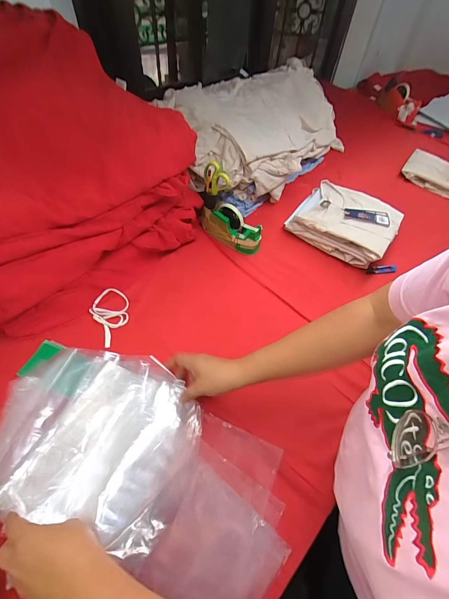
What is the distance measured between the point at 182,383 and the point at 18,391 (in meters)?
0.264

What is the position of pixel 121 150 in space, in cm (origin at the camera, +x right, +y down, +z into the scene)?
(-20.6, -29.8, 57.3)

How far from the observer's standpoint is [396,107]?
144.0 centimetres

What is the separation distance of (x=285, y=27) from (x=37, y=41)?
1611 millimetres

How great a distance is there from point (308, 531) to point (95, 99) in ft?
2.795

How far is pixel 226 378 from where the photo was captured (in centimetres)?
46.9

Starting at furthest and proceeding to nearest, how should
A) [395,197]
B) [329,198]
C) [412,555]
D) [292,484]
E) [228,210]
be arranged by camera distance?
[395,197]
[329,198]
[228,210]
[292,484]
[412,555]

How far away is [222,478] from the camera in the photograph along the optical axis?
0.479 meters

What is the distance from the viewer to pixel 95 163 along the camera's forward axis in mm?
563

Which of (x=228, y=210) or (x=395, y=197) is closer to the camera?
(x=228, y=210)

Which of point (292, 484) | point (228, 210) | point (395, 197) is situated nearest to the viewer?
point (292, 484)

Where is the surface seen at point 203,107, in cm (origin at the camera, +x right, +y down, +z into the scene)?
(-5.6, -50.4, 75.5)

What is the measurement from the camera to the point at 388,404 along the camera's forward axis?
0.279 metres

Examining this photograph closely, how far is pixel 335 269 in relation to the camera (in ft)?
2.623

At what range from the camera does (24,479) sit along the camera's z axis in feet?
1.359

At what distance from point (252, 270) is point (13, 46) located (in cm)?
65.2

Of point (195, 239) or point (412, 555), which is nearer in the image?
point (412, 555)

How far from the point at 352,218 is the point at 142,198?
567mm

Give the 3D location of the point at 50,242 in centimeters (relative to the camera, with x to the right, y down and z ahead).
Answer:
(-32.8, -10.8, 54.4)

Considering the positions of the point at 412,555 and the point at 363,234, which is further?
the point at 363,234

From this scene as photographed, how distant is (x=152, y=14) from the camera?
4.187 ft

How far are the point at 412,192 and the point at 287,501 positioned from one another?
115.0cm

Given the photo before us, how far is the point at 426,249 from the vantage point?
3.454 feet
